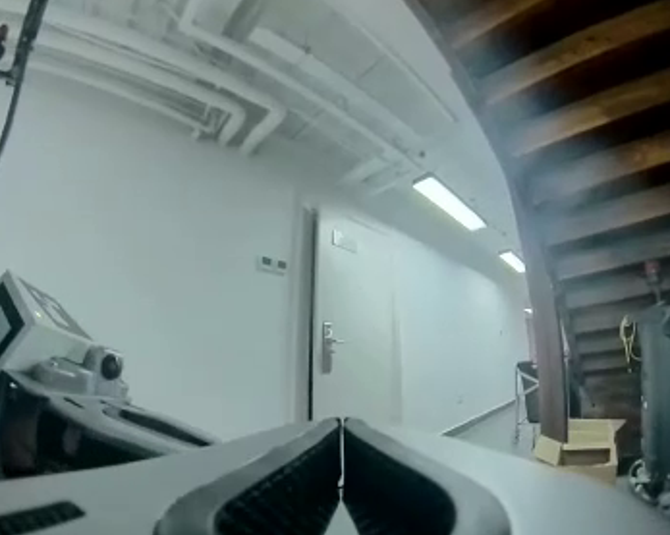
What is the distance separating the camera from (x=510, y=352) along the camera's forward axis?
4.09 m

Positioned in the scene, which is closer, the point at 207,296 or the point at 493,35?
the point at 493,35

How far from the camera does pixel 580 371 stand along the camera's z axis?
1.91 metres

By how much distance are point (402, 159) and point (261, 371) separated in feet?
5.63

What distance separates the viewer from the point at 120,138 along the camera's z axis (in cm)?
136.8

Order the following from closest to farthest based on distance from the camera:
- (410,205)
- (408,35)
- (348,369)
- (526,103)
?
(526,103) → (408,35) → (348,369) → (410,205)

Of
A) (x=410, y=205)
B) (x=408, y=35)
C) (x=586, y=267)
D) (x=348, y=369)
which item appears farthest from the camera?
(x=410, y=205)

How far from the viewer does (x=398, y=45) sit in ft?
4.09

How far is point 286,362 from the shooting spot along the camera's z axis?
5.665 feet

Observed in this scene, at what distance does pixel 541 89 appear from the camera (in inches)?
37.72

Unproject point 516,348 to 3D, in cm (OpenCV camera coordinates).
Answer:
(306.7, 138.2, 431.4)

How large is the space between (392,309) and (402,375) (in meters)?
0.57

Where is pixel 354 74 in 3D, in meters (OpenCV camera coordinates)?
(0.112, -1.211, 1.619)

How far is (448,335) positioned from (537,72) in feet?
8.49

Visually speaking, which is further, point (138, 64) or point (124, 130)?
point (124, 130)

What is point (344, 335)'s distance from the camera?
2027 millimetres

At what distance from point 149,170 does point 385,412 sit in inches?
91.47

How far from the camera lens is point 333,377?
187.4 centimetres

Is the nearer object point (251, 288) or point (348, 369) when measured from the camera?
point (251, 288)

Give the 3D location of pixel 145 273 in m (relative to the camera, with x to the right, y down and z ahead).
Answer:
(-0.963, 0.029, 1.339)

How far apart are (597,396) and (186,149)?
142.69 inches

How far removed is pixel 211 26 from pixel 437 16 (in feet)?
3.52

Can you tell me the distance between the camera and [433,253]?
3.08 m
